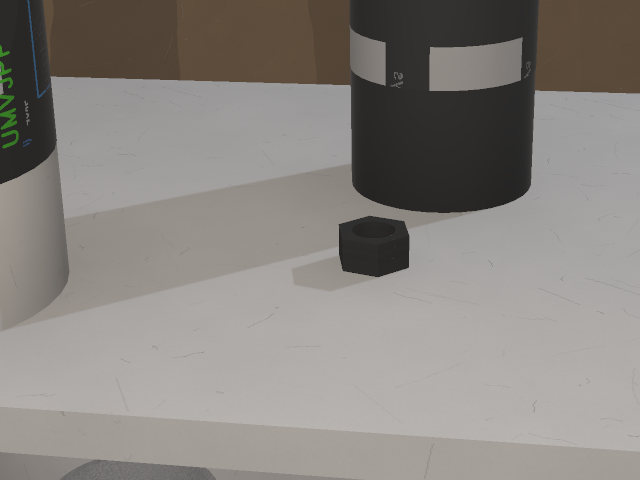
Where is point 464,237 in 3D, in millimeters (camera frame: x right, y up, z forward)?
(44, 1, 419)

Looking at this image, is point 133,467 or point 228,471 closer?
point 133,467

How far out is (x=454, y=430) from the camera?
0.315m

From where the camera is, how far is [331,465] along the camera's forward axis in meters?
0.320

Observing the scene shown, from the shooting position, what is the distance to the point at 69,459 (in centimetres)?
66.3

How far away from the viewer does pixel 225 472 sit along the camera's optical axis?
651mm

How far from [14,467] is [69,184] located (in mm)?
247

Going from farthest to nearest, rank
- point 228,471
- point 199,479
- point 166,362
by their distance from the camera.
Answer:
point 228,471
point 199,479
point 166,362

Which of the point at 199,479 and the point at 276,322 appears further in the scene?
the point at 199,479

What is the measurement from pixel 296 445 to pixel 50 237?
0.335 feet

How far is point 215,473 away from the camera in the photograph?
0.652 meters

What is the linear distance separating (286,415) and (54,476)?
0.374 meters

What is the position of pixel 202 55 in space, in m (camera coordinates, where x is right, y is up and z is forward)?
(-0.073, 0.115, 0.861)

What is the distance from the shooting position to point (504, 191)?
17.39 inches

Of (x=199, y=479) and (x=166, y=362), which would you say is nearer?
(x=166, y=362)

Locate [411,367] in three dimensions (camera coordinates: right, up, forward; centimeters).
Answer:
(2.3, -3.2, 34.3)

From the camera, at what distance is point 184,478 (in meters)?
0.547

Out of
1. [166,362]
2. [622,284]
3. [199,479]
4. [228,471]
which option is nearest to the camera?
[166,362]

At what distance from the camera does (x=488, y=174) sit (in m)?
0.436

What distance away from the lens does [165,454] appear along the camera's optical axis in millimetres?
326

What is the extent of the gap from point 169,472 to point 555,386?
25.3 centimetres

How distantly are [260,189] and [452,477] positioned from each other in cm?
16.9

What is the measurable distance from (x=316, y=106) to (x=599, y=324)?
21.1 centimetres
